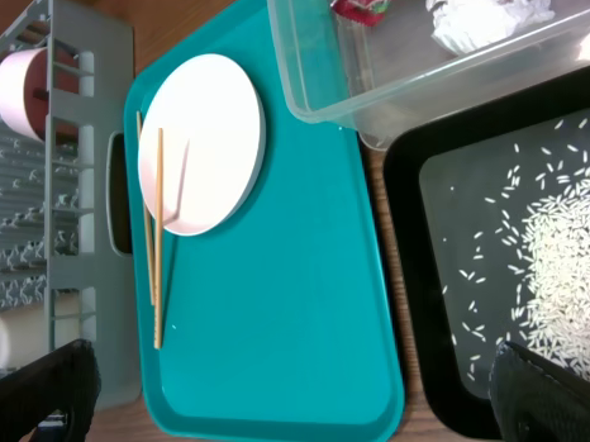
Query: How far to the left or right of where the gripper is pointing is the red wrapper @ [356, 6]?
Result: right 4.5 centimeters
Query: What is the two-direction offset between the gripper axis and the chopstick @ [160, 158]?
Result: left 14.9 centimeters, down 6.3 centimeters
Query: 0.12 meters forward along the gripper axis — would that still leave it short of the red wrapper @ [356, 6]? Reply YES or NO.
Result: YES
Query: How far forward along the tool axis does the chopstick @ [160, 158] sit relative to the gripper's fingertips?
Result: 36.3 centimeters
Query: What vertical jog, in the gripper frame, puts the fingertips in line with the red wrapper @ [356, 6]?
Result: up 8.4 centimeters
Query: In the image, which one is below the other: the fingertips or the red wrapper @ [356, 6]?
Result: the fingertips
